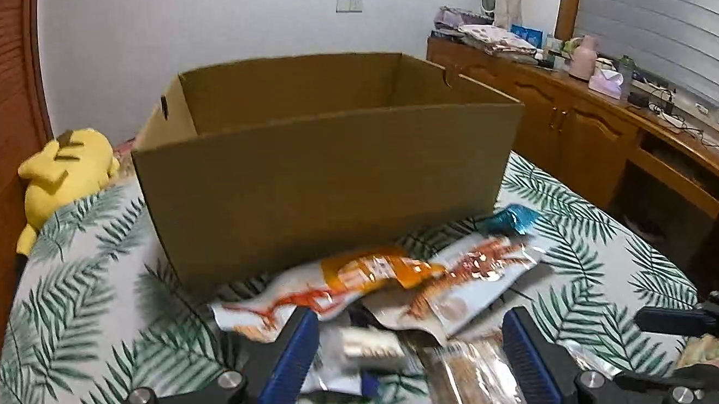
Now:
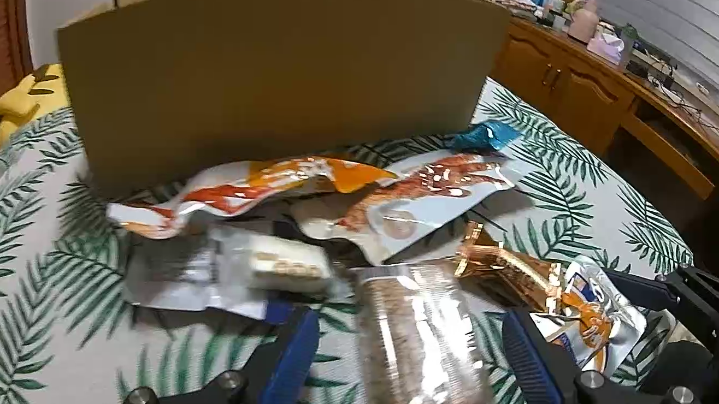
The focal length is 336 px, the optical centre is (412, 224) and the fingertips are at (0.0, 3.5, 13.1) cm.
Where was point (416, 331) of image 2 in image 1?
[479, 391]
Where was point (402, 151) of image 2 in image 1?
[442, 238]
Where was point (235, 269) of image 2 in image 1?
[332, 357]
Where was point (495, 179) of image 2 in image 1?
[522, 260]
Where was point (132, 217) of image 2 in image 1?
[236, 321]
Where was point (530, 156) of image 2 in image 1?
[549, 227]
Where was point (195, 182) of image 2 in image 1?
[279, 284]
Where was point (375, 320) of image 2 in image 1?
[448, 387]
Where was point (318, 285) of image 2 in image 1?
[395, 362]
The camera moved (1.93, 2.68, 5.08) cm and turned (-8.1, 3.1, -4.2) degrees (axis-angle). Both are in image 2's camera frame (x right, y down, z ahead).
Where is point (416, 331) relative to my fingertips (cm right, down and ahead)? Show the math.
In image 1: (479, 391)
Lens distortion: too large to triangulate
Depth ≈ 13.1 cm
Right of the camera = (x − centre x) × depth / focal length = (416 − 412) × 13.1 / 336 = 0.2 cm
Down from the camera = (y − centre y) × depth / focal length = (331 − 224) × 13.1 / 336 = 4.2 cm
From the fingertips = (right, down, depth) − fingertips = (0.2, 4.2, 13.1) − (0.0, 3.5, 13.1) = (0.2, 0.7, 0.0) cm
Between the fingers? yes
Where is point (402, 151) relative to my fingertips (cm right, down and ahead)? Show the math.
In image 1: (442, 238)
Lens distortion: small
With the camera's turn undone = (442, 238) rotated by (8.1, -3.1, 4.2) degrees = (424, 192)
Parallax in y = 192 − 151 = 41 px
Pixels from centre = 192 − 224 = -32 px
Depth = (focal length × move down − pixels from centre × move ahead) / parallax = (336 × 2.68 − (-32) × 5.08) / 41 = (900.48 − (-162.56)) / 41 = 1063.04 / 41 = 25.9 cm
Right of the camera ≈ -0.8 cm
Down from the camera ≈ -5.8 cm
From the fingertips = (right, down, depth) − fingertips = (-0.8, -5.8, 25.9) − (0.0, 3.5, 13.1) = (-0.8, -9.3, 12.8) cm
Between the fingers? no
